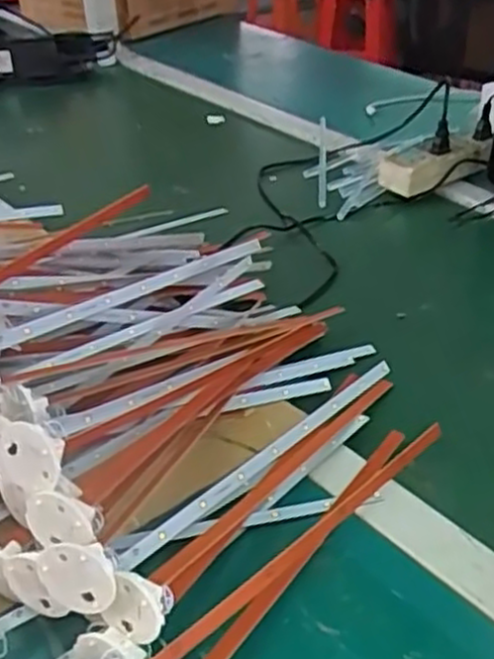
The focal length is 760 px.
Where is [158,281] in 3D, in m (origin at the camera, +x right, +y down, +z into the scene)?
(-0.064, -0.035, 0.583)

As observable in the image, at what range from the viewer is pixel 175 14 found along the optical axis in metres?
1.64

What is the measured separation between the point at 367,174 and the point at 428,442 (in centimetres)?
49.4

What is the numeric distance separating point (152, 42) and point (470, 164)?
844mm

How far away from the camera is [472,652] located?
1.223ft

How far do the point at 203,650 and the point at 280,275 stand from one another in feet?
1.32

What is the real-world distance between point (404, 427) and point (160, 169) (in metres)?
0.78

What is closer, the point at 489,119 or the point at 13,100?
the point at 489,119

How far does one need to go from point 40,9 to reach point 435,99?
98.8cm

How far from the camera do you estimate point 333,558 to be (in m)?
0.43

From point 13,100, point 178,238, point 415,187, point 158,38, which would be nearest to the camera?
point 178,238

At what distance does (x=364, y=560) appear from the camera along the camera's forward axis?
42.6 centimetres

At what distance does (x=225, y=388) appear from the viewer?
1.707ft

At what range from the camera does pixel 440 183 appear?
2.956 ft

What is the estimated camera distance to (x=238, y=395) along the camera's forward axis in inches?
21.21

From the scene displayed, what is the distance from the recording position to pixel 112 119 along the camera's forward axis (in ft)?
3.96

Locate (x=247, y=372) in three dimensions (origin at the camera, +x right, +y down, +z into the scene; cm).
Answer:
(0.2, 3.1, 54.6)

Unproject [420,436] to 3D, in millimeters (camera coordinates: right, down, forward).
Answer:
(121, 74, 514)

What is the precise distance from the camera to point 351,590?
0.41 m

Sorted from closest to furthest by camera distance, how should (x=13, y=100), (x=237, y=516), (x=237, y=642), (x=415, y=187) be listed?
(x=237, y=642) → (x=237, y=516) → (x=415, y=187) → (x=13, y=100)

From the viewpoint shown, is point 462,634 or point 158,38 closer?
point 462,634

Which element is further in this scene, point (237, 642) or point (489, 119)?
point (489, 119)

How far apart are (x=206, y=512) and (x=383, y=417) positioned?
6.21 inches
